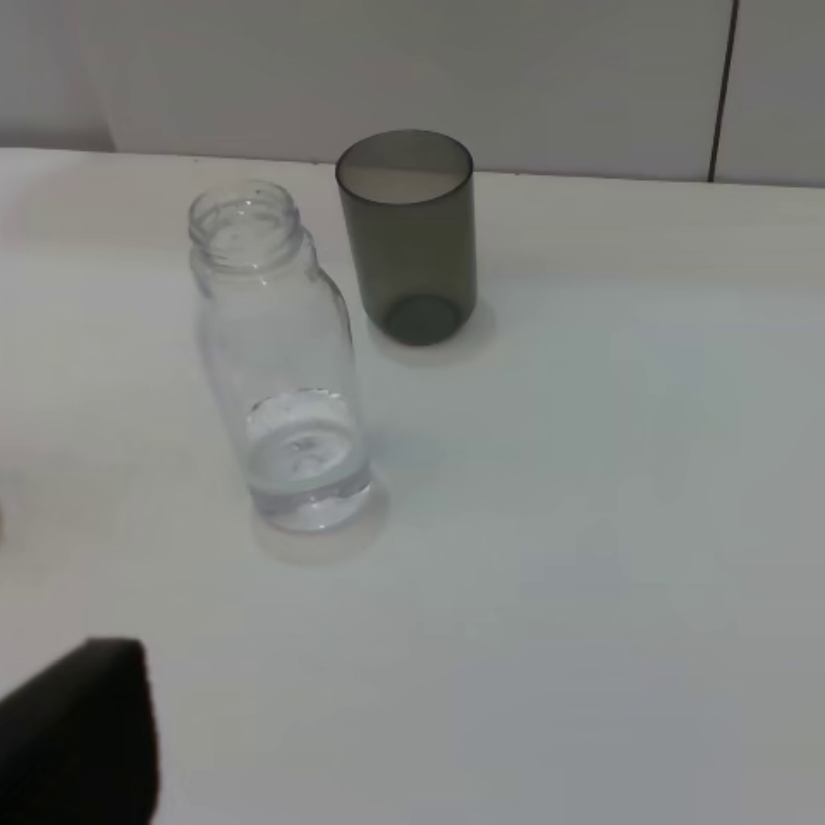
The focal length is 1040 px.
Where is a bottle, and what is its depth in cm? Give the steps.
Position in the image: (289, 360)
Endpoints: (206, 372), (353, 343)
Span in pixels = √((353 - 206)² + (372 - 343)²) = 150 px
Real span ≈ 5.6 cm
Distance from the camera = focal length × real span / span in pixels = 1040 × 5.6 / 150 = 38.8 cm
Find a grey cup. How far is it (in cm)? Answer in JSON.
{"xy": [411, 231], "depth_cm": 49.0}
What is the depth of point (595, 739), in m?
0.391
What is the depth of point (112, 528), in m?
0.459
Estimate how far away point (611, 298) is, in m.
0.573
